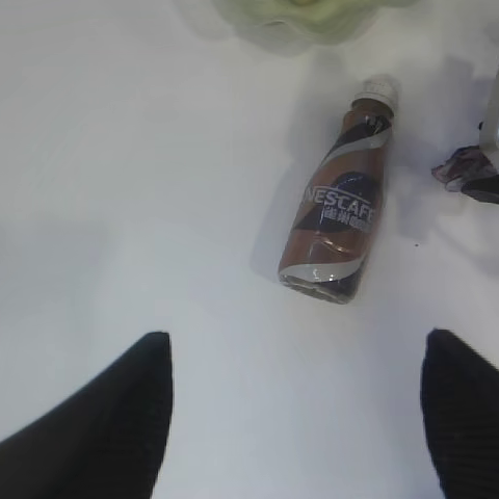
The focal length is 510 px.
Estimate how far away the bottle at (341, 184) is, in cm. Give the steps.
Physical size ≈ 5.1 cm
Opposite edges: (314, 175), (382, 198)
Size in the image = √((382 − 314)² + (198 − 175)²) = 72 px
Depth = focal length × physical size ÷ size in the image = 510 × 5.1 ÷ 72 = 36.1 cm
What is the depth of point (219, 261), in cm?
39.8
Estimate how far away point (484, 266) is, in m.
0.40
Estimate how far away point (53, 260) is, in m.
0.40
